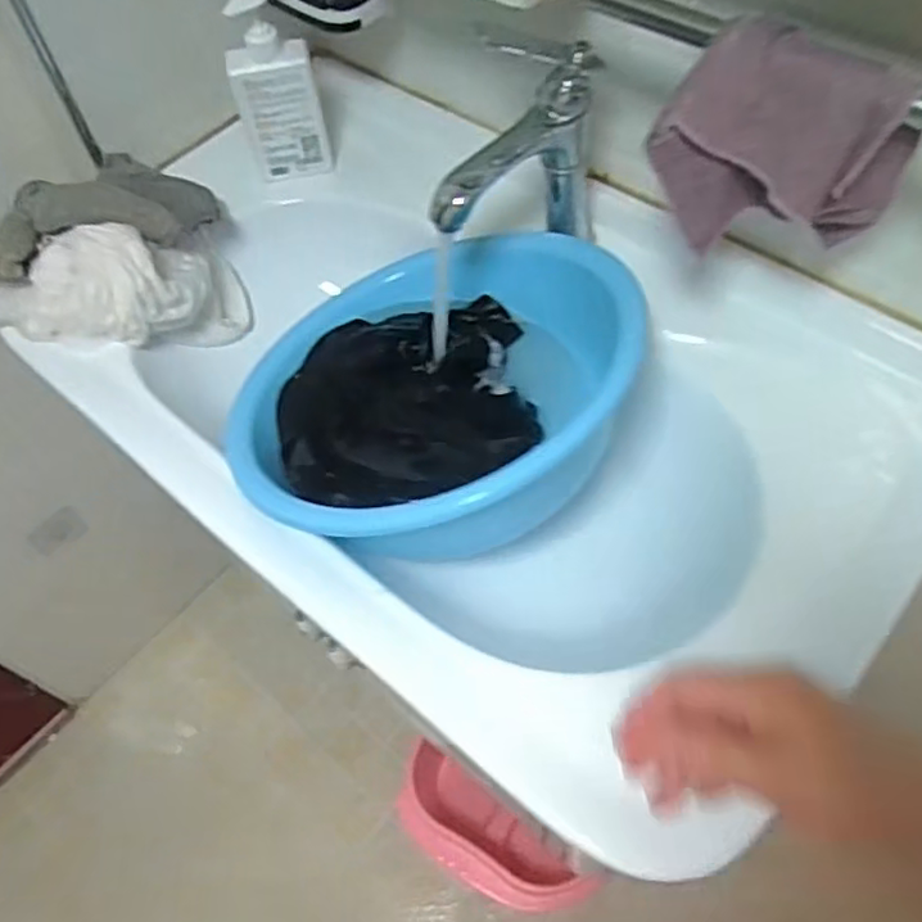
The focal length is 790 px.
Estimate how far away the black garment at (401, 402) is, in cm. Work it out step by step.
Edge pixels: (280, 460), (536, 408)
Real span ≈ 23.2 cm
Apparent span = √((536 - 280)² + (460 - 408)²) = 261 px
Distance from the camera = focal length · real span / apparent span = 790 · 23.2 / 261 = 70.2 cm
